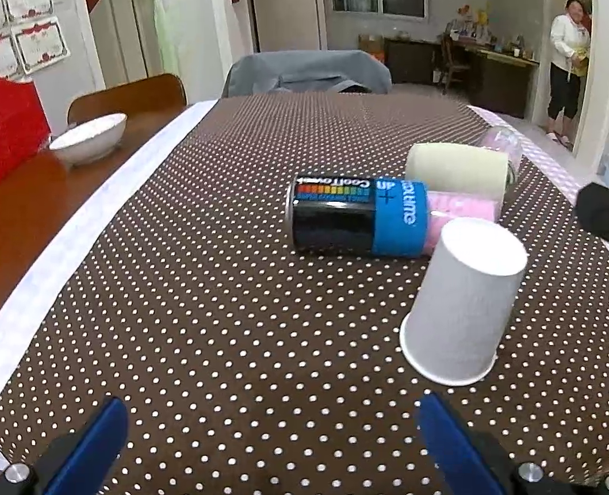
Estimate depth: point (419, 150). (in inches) About 13.9 inches.
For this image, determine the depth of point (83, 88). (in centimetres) About 124.9 centimetres.
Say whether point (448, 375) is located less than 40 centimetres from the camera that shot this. Yes.
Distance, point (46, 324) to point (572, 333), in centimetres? About 46.8 centimetres.
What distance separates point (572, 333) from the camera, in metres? About 0.231 metres.
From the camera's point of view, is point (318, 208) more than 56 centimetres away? No.
